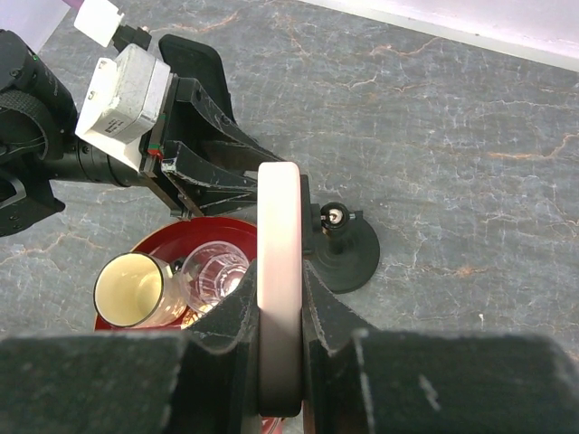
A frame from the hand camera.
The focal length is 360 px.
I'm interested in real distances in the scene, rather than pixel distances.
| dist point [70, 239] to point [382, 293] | 0.475 m. |
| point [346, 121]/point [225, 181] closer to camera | Point [225, 181]. |
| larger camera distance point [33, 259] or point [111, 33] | Point [33, 259]. |
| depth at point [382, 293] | 0.454 m. |
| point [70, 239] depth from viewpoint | 0.548 m. |
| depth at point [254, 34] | 0.604 m. |
